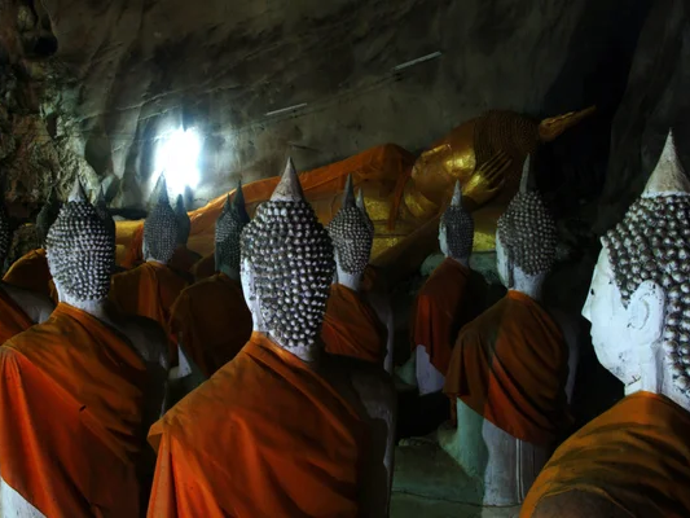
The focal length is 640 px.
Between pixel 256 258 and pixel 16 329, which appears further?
pixel 16 329

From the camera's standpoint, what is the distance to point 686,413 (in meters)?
1.51

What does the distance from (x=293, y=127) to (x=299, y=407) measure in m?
10.0

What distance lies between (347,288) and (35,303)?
1.88 metres

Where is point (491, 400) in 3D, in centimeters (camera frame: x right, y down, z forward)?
(69, 67, 300)

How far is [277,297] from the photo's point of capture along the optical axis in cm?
187

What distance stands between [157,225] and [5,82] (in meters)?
8.24

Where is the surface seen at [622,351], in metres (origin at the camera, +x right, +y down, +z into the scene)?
(0.69, 0.23, 1.60)

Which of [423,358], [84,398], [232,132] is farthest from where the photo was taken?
[232,132]

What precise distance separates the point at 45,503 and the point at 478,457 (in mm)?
1941

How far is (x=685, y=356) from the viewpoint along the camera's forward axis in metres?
1.49

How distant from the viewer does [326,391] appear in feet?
6.09

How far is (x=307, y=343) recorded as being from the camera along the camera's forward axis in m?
1.88

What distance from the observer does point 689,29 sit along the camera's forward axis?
6.45 metres

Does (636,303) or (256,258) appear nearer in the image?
(636,303)

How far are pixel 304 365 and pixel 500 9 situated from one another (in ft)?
29.1

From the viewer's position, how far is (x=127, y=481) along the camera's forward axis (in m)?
2.58

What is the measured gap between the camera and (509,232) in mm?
3248

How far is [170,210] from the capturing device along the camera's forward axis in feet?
18.1

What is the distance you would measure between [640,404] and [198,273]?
17.6ft

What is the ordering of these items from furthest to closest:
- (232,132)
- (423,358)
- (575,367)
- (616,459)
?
(232,132) > (423,358) > (575,367) > (616,459)

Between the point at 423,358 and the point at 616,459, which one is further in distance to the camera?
the point at 423,358

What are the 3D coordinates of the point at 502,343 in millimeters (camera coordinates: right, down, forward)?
(741, 398, 2989)
